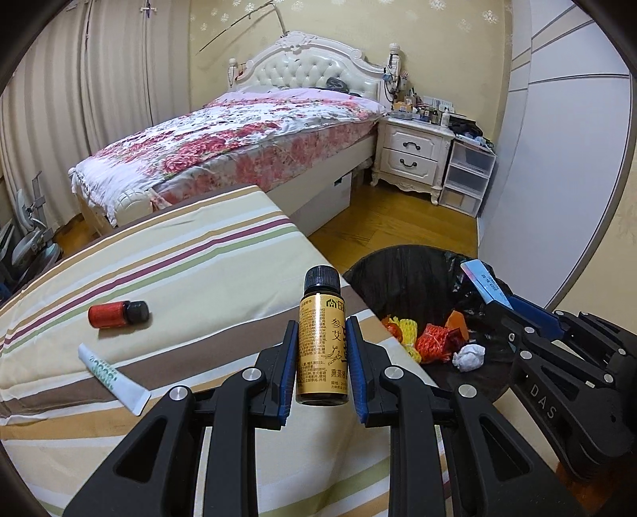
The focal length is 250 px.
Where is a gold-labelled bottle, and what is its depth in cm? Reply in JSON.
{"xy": [321, 350], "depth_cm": 10.0}
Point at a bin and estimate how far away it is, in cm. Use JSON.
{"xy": [402, 275], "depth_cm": 36.7}
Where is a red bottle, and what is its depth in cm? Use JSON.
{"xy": [118, 313], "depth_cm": 16.0}
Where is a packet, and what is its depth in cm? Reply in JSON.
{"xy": [483, 280], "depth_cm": 16.0}
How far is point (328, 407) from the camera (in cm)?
13.9
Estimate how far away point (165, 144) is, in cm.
64.8
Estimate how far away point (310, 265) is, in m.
0.233
